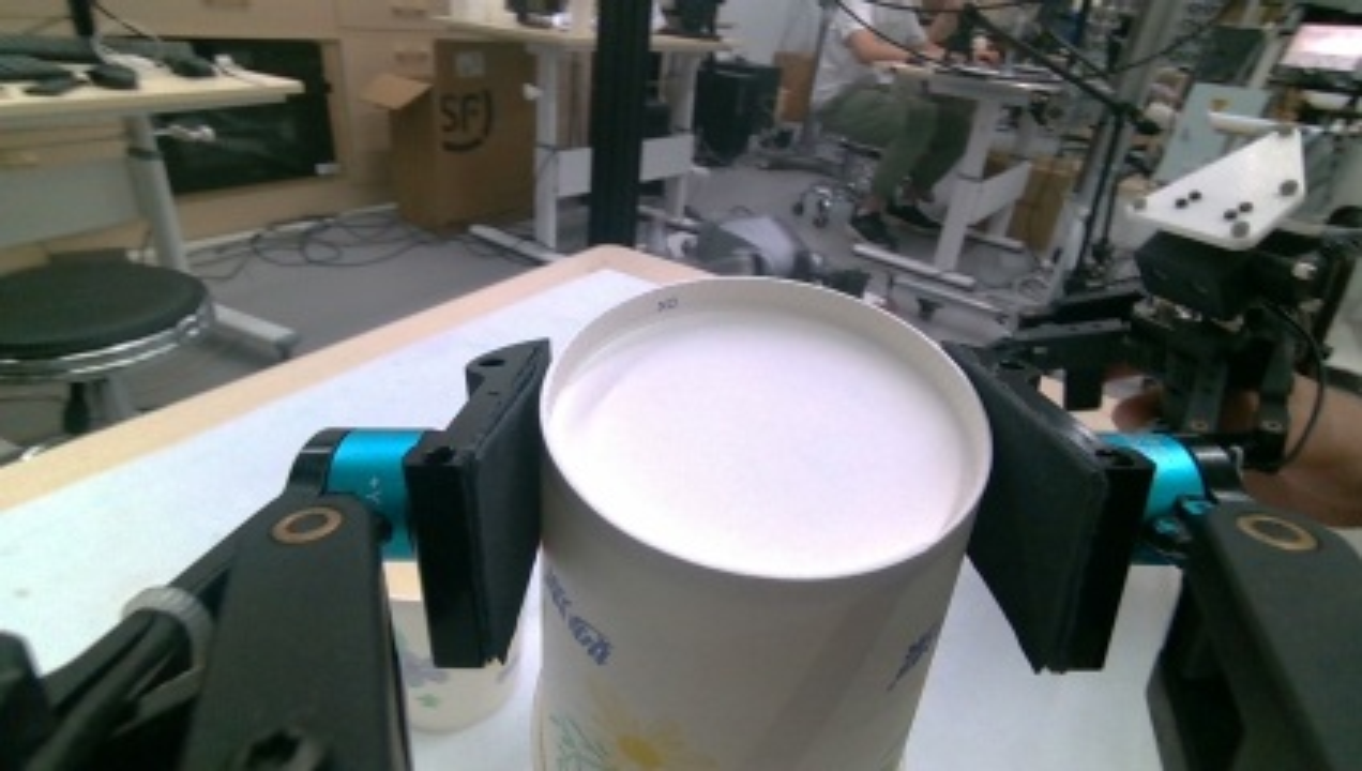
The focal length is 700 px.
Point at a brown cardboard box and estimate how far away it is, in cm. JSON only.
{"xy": [460, 120], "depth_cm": 241.7}
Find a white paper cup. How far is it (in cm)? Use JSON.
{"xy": [724, 650], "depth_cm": 7.8}
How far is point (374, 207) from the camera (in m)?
2.763
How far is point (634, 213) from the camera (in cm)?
152.4
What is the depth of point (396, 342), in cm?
53.8
